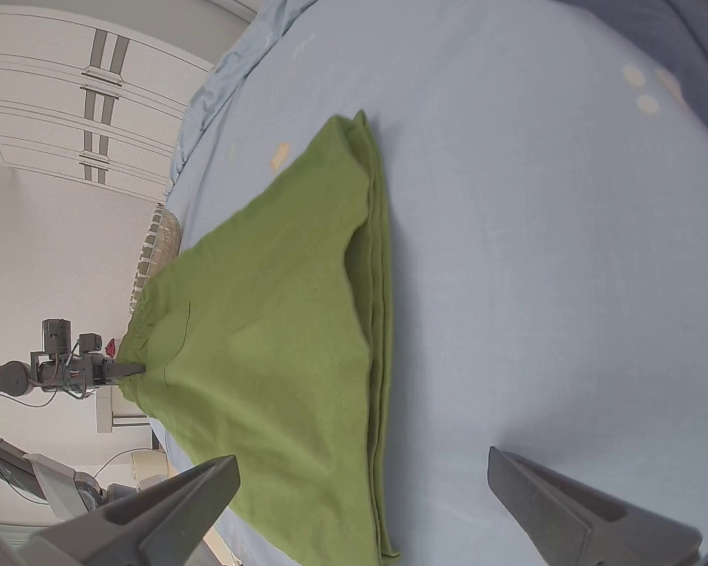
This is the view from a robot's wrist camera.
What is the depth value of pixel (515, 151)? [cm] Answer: About 10.4 cm
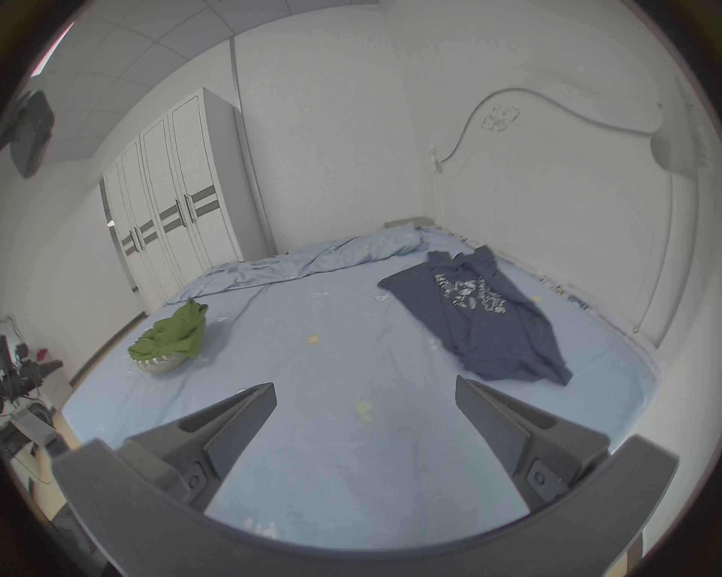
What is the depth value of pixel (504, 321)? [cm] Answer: About 37.6 cm
